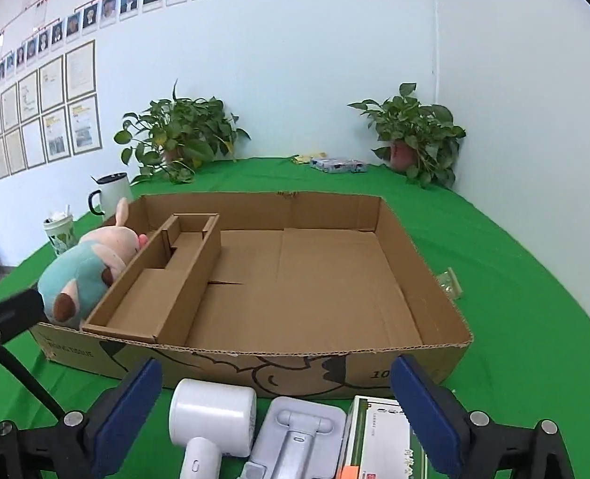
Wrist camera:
<question>Checking: how far is the spot at x=38, y=353 from my camera right now?
1) 43.5 cm
2) 22.5 cm</question>
<answer>2</answer>
<question>depth from camera for the green-and-white medicine box at x=382, y=478
1) 3.4 cm
2) 13.1 cm
3) 5.4 cm
4) 8.4 cm</question>
<answer>2</answer>
<question>How far apart are the green-and-white medicine box at x=382, y=478 and the shallow cardboard box at x=414, y=272 in real space, point to point?
1) 49.1 cm
2) 24.6 cm</question>
<answer>2</answer>
<question>I want to know how far the plush pig at x=86, y=272 is from the camera.
1) 14.6 cm
2) 23.8 cm</question>
<answer>2</answer>
<question>Work out whether the grey folding stand at x=287, y=460 or the shallow cardboard box at x=414, y=272 is the more distant one.
1) the shallow cardboard box
2) the grey folding stand</question>
<answer>1</answer>
